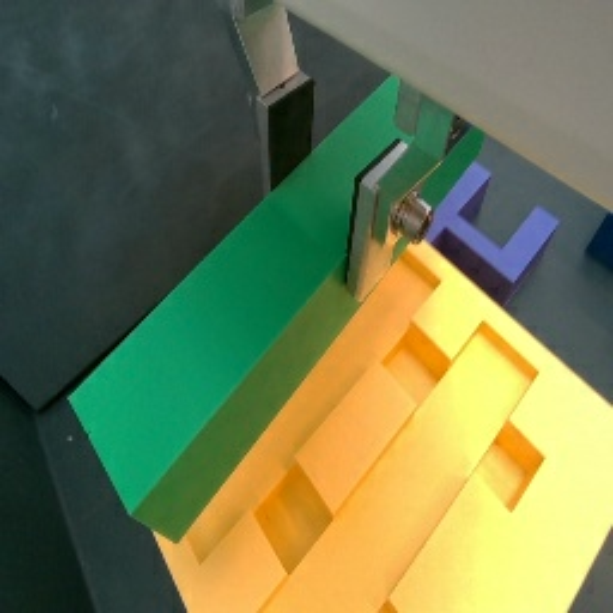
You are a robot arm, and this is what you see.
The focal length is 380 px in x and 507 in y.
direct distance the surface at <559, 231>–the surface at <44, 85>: 44.3 centimeters.
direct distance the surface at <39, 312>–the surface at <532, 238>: 39.7 centimeters.
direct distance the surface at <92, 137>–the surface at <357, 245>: 27.9 centimeters.
